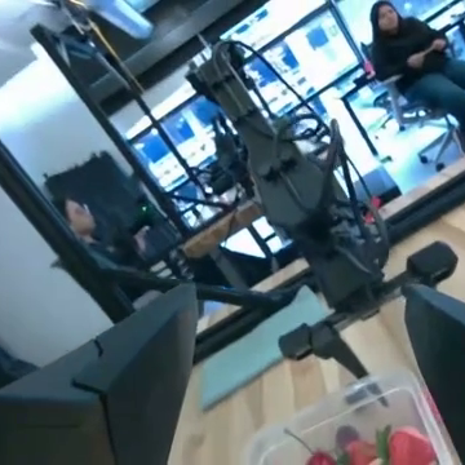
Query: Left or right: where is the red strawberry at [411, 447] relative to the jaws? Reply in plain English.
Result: The lateral correction needed for the red strawberry at [411, 447] is to the right.
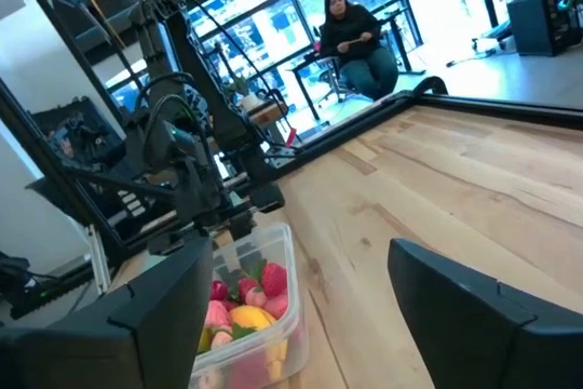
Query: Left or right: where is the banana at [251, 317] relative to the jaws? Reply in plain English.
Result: The lateral correction needed for the banana at [251, 317] is to the left.
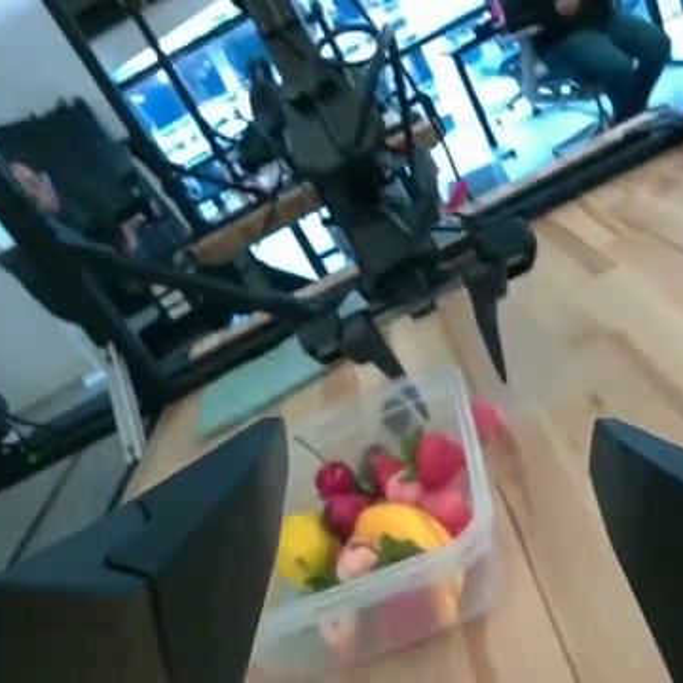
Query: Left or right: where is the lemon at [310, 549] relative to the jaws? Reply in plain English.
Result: The lateral correction needed for the lemon at [310, 549] is to the left.
